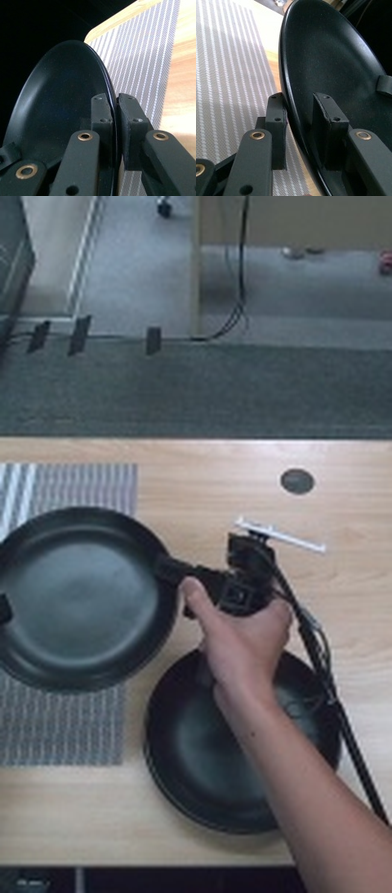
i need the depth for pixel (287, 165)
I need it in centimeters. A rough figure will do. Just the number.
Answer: 23
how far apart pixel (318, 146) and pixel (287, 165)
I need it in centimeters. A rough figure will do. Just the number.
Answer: 16
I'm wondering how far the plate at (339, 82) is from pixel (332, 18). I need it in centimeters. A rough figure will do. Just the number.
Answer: 7
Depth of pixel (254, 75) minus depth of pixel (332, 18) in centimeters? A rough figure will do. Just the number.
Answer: 7
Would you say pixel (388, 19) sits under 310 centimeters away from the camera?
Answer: yes
